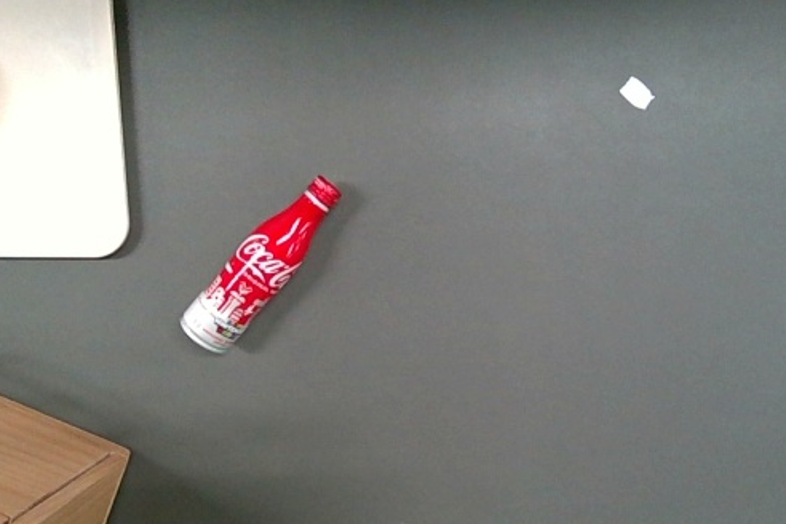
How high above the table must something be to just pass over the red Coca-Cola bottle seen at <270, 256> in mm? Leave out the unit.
51
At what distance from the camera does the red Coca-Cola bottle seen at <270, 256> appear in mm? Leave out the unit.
538
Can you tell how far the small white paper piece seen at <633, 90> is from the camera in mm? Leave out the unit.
555
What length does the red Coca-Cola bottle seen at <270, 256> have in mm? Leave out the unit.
188
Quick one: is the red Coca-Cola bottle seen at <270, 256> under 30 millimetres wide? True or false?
false
